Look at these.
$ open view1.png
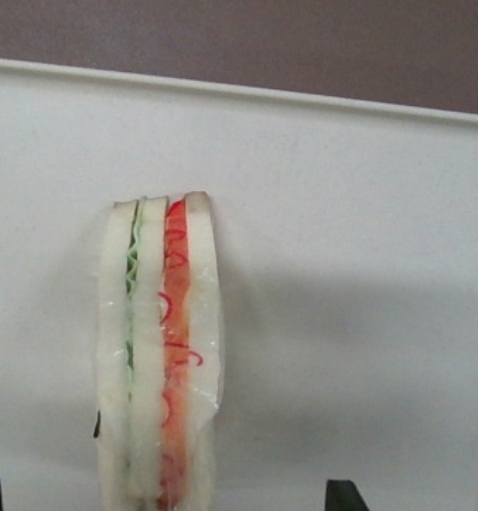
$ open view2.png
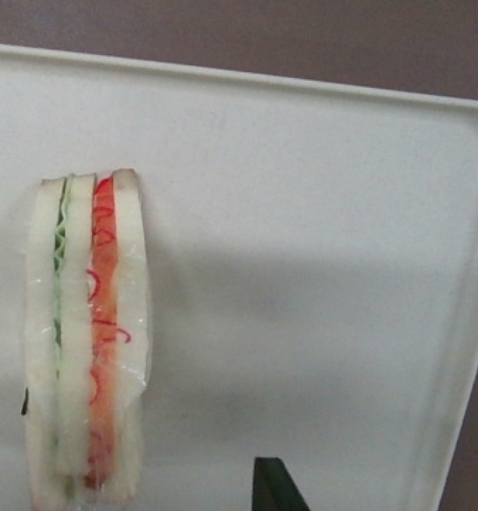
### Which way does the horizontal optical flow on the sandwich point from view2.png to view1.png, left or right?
Right.

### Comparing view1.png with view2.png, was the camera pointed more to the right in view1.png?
No.

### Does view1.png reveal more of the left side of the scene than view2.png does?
Yes.

